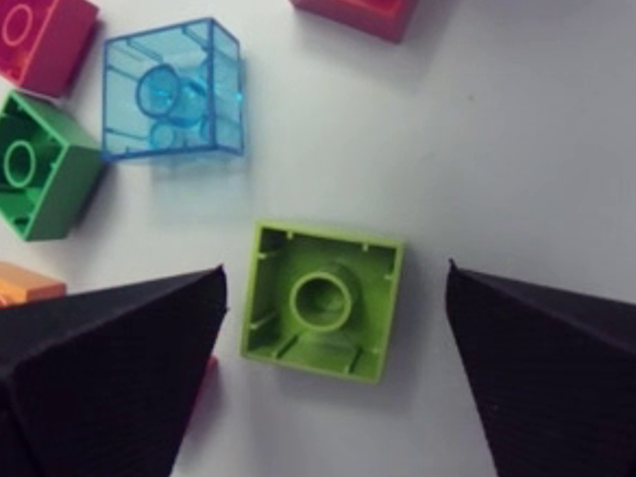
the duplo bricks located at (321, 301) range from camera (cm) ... 11.4
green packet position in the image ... not in frame
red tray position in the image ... not in view
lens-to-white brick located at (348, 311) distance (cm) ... not in view
